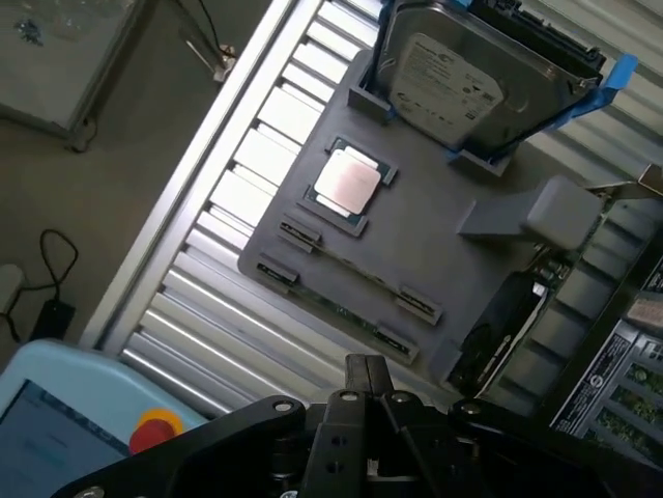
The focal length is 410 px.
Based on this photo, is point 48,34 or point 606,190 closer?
point 606,190

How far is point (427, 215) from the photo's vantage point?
13.00 inches

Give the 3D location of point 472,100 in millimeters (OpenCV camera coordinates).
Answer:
(83, -90, 237)

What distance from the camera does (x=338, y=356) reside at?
34.4cm

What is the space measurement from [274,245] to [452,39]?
0.20m

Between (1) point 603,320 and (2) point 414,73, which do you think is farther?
(1) point 603,320

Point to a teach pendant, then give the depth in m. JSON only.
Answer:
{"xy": [61, 424], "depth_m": 0.311}

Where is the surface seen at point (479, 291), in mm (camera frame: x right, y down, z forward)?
(121, 30, 332)

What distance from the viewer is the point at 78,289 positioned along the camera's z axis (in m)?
1.23

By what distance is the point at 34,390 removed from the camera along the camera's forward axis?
30.8 centimetres

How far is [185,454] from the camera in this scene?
0.08 m

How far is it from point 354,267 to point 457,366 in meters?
0.10

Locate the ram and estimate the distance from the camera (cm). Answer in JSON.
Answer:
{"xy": [336, 308], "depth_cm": 33.6}

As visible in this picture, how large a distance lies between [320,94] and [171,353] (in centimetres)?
25.2

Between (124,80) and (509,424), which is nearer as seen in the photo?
(509,424)

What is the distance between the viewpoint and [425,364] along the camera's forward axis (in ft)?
1.10

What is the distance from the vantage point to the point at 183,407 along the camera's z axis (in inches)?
12.29

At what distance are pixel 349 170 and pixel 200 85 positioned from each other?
1.04 m

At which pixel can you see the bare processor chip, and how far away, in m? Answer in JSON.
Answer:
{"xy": [346, 186], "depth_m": 0.316}

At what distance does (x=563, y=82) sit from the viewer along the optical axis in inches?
7.26

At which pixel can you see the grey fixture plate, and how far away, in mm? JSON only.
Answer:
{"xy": [413, 249], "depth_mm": 331}
